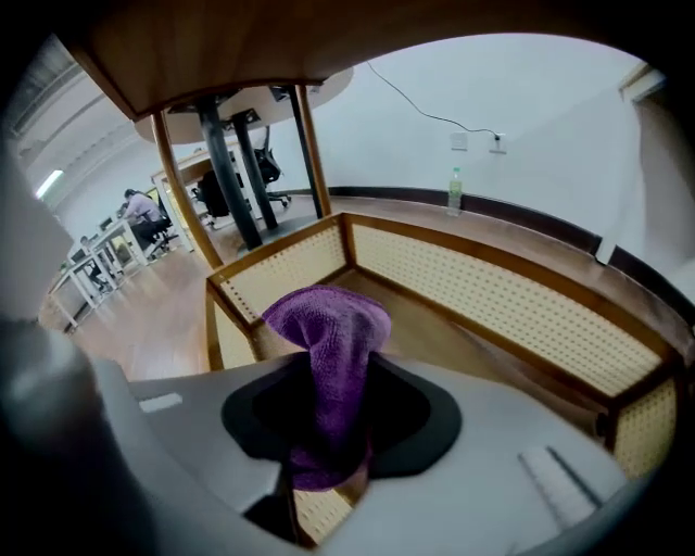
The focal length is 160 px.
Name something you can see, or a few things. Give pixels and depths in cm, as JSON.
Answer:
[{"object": "purple cloth", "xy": [327, 320], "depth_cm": 9.3}, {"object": "bottle", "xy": [455, 190], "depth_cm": 63.9}]

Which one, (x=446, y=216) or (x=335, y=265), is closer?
(x=335, y=265)

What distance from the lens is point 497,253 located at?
5.85 inches

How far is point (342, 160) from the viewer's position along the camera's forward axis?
1.249 m

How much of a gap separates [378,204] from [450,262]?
38.27 inches

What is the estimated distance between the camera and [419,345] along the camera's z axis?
231 mm

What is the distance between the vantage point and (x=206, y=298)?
0.555 feet

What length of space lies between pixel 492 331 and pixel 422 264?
0.152m

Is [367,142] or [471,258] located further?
[367,142]

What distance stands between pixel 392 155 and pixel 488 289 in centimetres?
109.5

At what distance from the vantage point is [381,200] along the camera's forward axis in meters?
1.133

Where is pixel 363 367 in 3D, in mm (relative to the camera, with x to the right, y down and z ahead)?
(8, 53, 87)

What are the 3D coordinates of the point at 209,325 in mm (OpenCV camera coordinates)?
(-148, 52, 139)

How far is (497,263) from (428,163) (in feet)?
3.050

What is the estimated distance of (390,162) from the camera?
3.127ft

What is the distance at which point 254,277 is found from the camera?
259 mm

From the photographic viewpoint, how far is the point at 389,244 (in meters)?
0.278

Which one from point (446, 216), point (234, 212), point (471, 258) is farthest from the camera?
point (446, 216)
